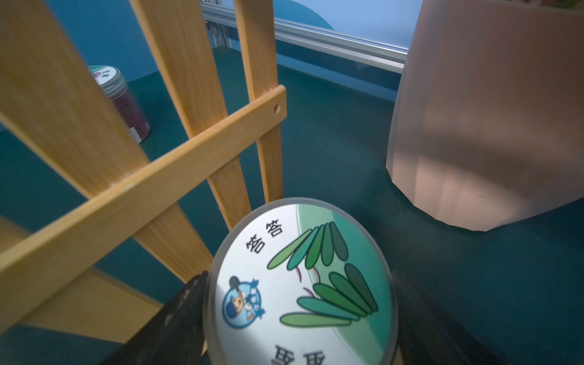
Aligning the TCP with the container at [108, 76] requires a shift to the left.
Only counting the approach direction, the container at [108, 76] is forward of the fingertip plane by 22.1 centimeters.
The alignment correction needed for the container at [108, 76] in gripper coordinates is 23.9 centimeters left and 7.2 centimeters up.
